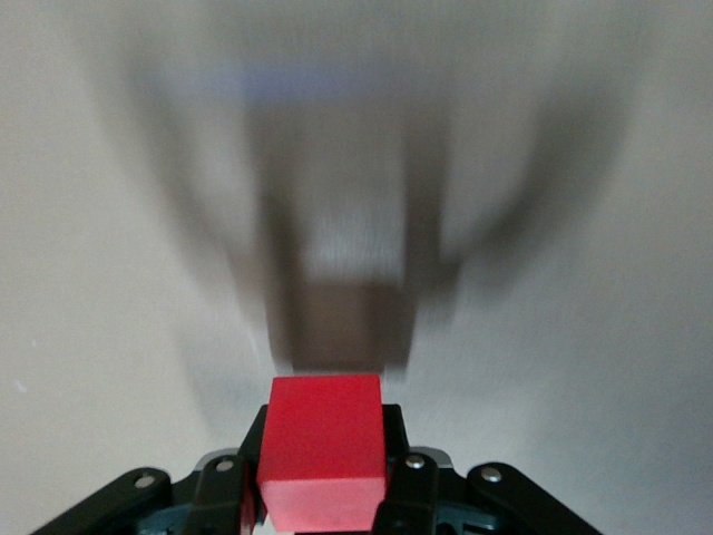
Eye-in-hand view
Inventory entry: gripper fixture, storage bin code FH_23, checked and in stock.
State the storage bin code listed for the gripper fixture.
The storage bin code is FH_23.
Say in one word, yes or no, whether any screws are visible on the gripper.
Yes
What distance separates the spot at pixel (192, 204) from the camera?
12.9 cm
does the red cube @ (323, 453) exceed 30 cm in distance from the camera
no
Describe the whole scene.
A black gripper with visible screws holds a red block at the bottom of the view. Behind it is a plain, pale grey, slightly shiny surface. Dark, blurry shapes that look like a reflection or shadow of the gripper spread across that surface.
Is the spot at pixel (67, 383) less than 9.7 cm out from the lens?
no
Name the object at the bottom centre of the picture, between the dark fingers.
A red block.
